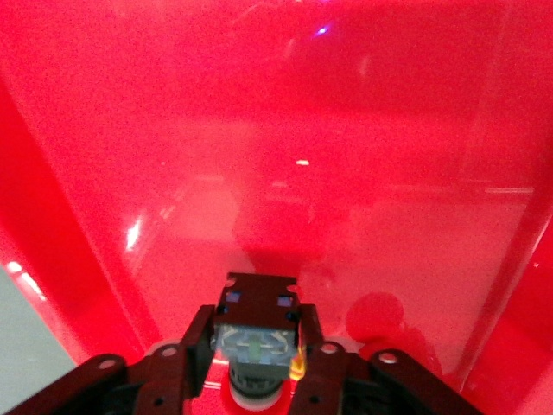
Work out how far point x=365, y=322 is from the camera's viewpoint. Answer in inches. 7.3 inches
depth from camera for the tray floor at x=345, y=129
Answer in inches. 5.0 inches
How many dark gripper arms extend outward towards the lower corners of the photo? Two dark gripper arms extend outward.
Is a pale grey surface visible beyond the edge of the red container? Yes, a pale grey surface is visible at the lower left.
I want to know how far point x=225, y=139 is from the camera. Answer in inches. 5.3 inches
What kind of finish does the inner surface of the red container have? Smooth and glossy
